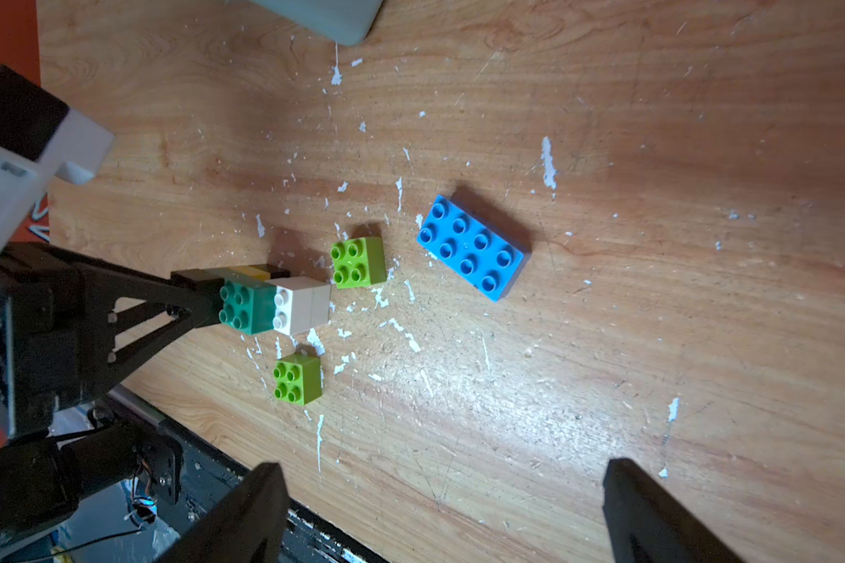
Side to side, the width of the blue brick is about 0.031m.
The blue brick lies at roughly 0.210m from the camera.
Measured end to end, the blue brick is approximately 0.065m.
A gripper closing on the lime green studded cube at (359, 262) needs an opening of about 0.037m.
